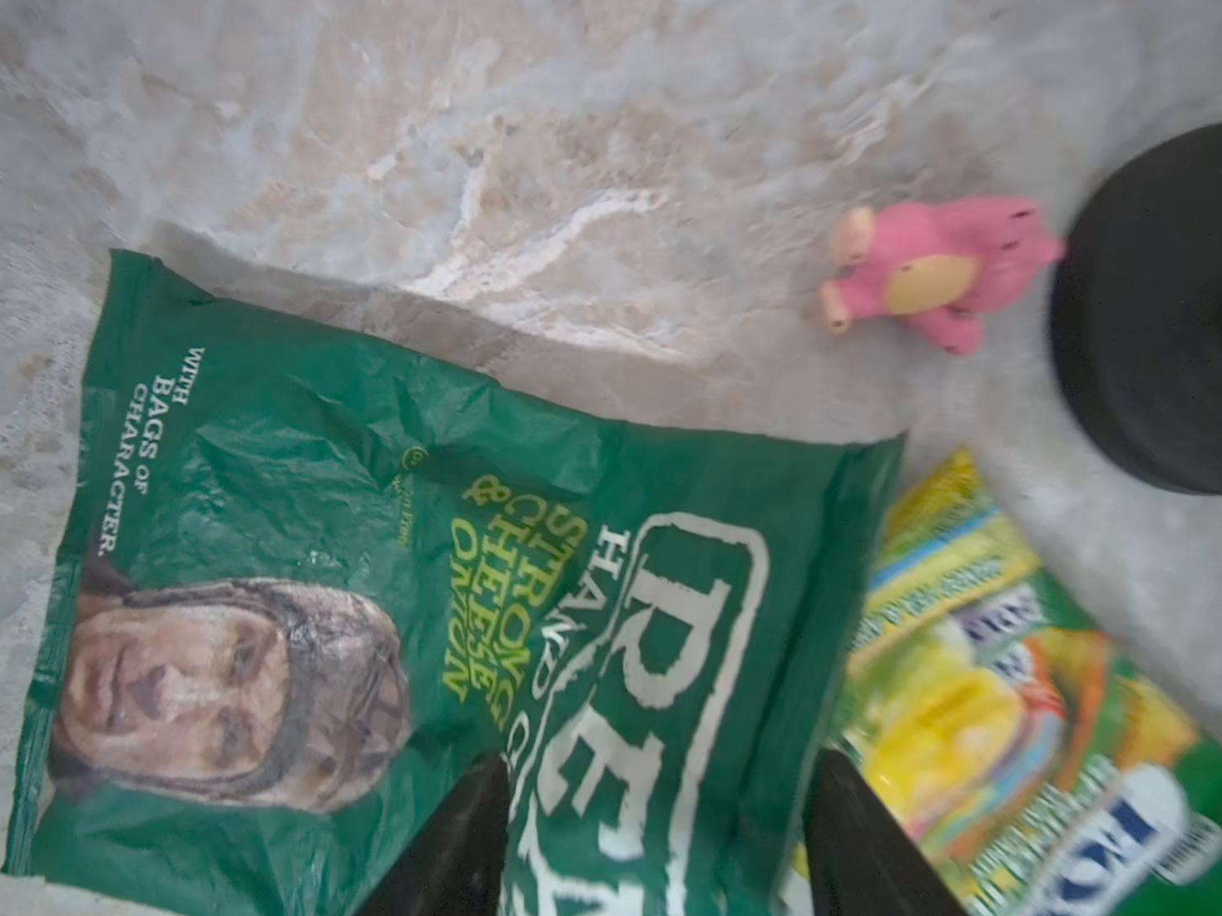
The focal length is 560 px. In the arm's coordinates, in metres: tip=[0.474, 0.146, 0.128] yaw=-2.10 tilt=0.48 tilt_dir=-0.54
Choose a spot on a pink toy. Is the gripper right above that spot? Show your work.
Pink toy: at (946, 264)
Spot straight below the gripper: (647, 618)
Offset right in the image ≈ 0.086 m
Offset up in the image ≈ 0.104 m
Image right, in the arm's axes = (cos(yaw), sin(yaw)) = (cos(-2.10), sin(-2.10)) = (-0.505, -0.863)
Image up, in the arm's axes = (-sin(yaw), cos(yaw)) = (0.863, -0.505)
Move = offset right × image right + offset up × image up = 0.086 × (-0.505, -0.863) + 0.104 × (0.863, -0.505) = (0.046, -0.127) m
Goal = tip + move = (0.474, 0.146) + (0.046, -0.127) = (0.520, 0.019) m
Distance to move = √(0.046² + (-0.127)²) = 0.135 m
Lined up (within 0.02 m)? 0.135 ≥ 0.02, so no
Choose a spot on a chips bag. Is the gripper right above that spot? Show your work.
Chips bag: at (1068, 798)
Spot straight below the gripper: (647, 618)
Offset right in the image ≈ 0.135 m
Offset up in the image ≈ -0.050 m
Image right, in the arm's axes = (cos(yaw), sin(yaw)) = (cos(-2.10), sin(-2.10)) = (-0.505, -0.863)
Image up, in the arm's axes = (-sin(yaw), cos(yaw)) = (0.863, -0.505)
Move = offset right × image right + offset up × image up = 0.135 × (-0.505, -0.863) + (-0.050) × (0.863, -0.505) = (-0.111, -0.091) m
Goal = tip + move = (0.474, 0.146) + (-0.111, -0.091) = (0.363, 0.055) m
Distance to move = √((-0.111)² + (-0.091)²) = 0.144 m
Lined up (within 0.02 m)? 0.144 ≥ 0.02, so no
